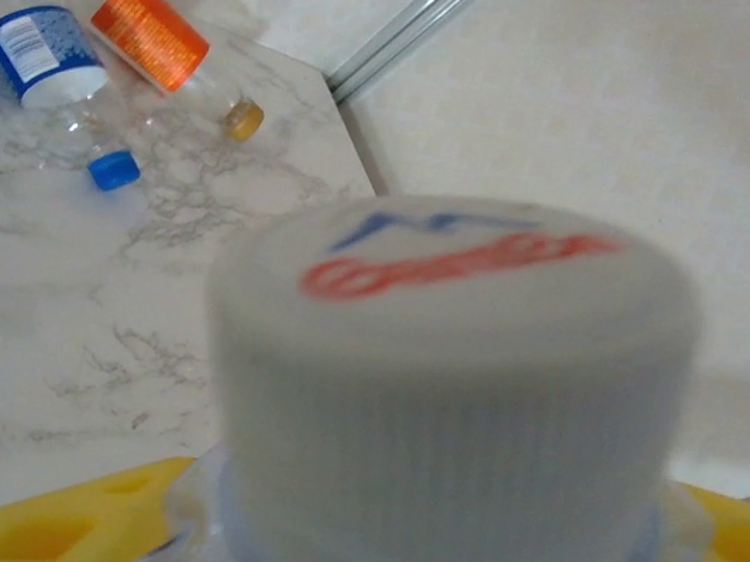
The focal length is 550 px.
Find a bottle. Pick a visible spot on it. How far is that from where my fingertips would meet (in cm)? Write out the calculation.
Where the fingertips would meet: at (391, 489), depth ~ 9.5 cm
Bottle: at (131, 17), depth ~ 41.7 cm
Forward = object depth - fingertip depth = 41.7 - 9.5 = 32.2 cm
Right of the fingertips ~ -19.5 cm
Down from the fingertips ~ -25.9 cm
Straight-line distance = sqrt(forward**2 + right**2 + down**2) = sqrt(32.2**2 + (-19.5)**2 + (-25.9)**2) = 45.7 cm
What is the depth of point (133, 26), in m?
0.420
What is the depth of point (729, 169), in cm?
55.6
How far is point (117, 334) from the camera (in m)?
0.354
